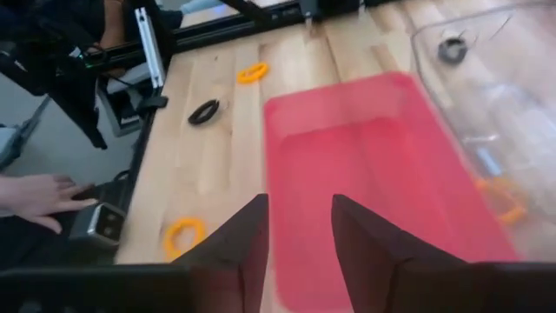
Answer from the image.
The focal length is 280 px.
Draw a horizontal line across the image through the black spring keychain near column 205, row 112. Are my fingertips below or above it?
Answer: Below
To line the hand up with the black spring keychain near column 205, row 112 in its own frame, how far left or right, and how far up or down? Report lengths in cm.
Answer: 12.8 left; 3.8 down
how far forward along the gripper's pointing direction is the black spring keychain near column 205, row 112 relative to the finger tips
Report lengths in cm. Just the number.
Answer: 36.9
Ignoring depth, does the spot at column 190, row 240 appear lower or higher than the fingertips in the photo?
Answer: Lower
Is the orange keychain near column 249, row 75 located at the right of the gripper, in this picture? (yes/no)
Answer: No
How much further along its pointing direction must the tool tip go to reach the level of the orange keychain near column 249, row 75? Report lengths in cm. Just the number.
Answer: 43.1
